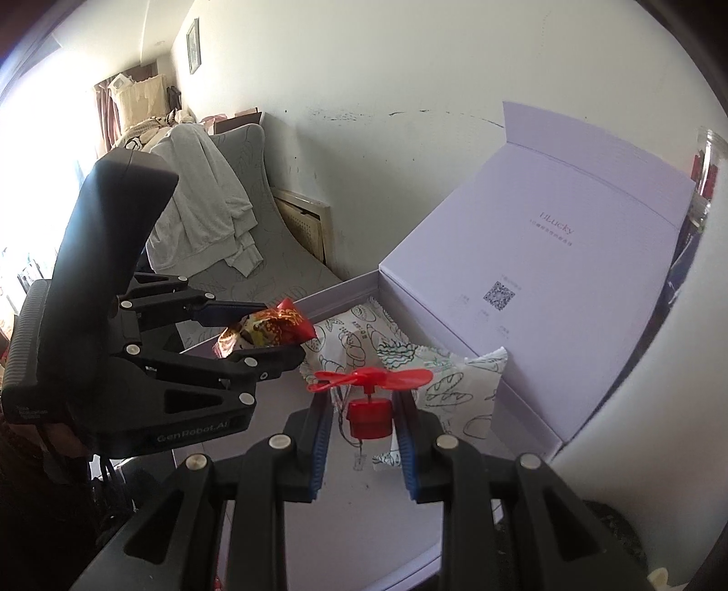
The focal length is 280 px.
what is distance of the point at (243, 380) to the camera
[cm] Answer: 12.5 centimeters
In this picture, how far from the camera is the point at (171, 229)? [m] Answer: 0.560 meters
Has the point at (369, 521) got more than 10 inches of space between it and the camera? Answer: No
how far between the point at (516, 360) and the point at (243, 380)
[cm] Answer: 17.1 centimeters
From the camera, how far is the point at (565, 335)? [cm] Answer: 15.7 centimeters
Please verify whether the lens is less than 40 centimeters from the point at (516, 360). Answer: Yes
